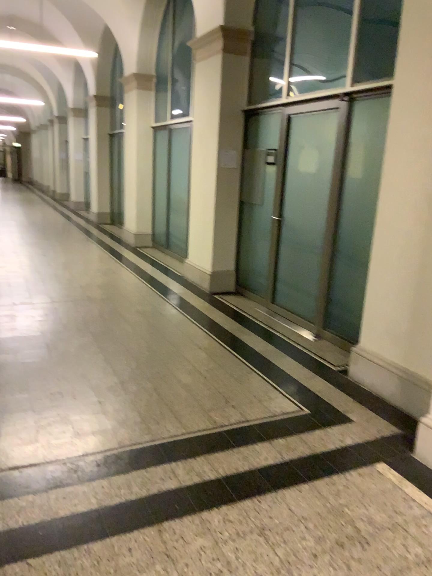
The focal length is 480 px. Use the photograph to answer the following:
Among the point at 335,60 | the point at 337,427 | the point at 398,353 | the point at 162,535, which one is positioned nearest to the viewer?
the point at 162,535

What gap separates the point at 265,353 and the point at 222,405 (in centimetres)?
107

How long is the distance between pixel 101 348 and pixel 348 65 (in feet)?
10.1

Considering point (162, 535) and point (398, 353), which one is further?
point (398, 353)

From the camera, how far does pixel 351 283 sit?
4227 millimetres

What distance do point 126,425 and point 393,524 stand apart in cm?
154

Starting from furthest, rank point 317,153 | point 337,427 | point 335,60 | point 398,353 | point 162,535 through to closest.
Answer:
1. point 317,153
2. point 335,60
3. point 398,353
4. point 337,427
5. point 162,535

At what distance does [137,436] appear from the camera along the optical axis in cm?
277

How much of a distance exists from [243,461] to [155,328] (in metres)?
2.31

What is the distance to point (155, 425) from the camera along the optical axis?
2898mm

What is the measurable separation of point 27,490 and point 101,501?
14.3 inches

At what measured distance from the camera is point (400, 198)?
316 centimetres

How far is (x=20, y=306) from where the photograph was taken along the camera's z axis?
4.99 m

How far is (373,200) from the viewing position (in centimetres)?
388

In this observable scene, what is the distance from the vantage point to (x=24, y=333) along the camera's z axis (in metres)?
4.30

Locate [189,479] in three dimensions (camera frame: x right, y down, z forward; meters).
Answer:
(-0.13, 0.98, 2.40)

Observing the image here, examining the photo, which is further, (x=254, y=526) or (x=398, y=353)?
(x=398, y=353)

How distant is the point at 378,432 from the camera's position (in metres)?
2.90

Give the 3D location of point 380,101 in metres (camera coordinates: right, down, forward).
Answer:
(1.28, -1.40, 3.73)

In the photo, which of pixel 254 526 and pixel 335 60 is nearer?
pixel 254 526

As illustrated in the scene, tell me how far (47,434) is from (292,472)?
1.39 meters

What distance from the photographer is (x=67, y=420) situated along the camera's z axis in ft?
9.52

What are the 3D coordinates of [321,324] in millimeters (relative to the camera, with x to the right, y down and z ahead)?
(1007, 400, 4551)
